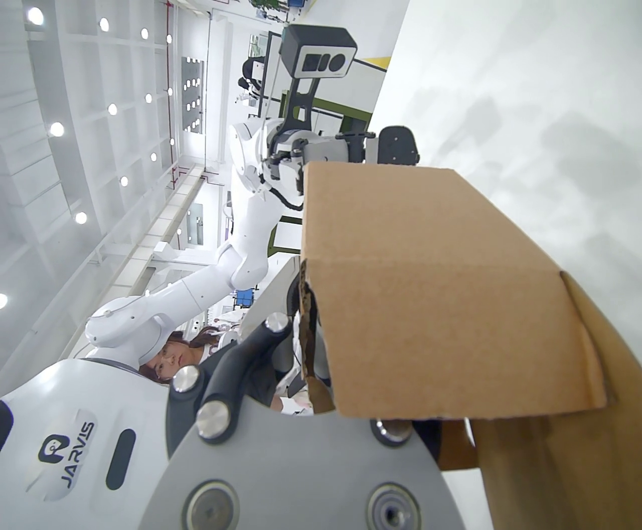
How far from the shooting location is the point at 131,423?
1.008 ft

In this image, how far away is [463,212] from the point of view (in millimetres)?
93

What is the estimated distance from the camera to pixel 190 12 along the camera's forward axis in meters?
5.188

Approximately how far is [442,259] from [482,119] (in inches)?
11.79

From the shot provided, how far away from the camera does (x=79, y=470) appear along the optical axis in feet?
0.769

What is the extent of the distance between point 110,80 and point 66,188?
2205 mm

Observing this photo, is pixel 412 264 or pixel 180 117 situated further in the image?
pixel 180 117

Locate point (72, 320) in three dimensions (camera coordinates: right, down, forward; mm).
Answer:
(-4276, 1236, 3871)

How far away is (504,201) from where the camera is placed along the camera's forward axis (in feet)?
0.789

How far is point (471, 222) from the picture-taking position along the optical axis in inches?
3.41

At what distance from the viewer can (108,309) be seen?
1.496 feet

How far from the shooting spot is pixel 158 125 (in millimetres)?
5667

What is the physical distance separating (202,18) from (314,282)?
25.803ft

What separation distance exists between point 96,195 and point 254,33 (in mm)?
4713

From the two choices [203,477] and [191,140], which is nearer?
[203,477]

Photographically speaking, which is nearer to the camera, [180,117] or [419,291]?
[419,291]

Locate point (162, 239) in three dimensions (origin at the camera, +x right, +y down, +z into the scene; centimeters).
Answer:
(-360.6, -27.5, 548.5)
